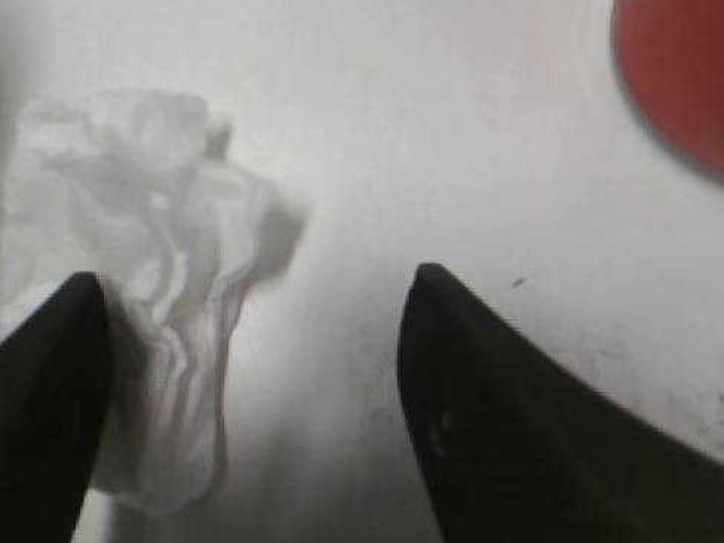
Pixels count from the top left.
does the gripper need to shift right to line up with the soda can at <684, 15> Yes
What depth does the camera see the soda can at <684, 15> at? Around 99 mm
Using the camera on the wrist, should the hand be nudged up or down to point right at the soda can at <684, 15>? Up
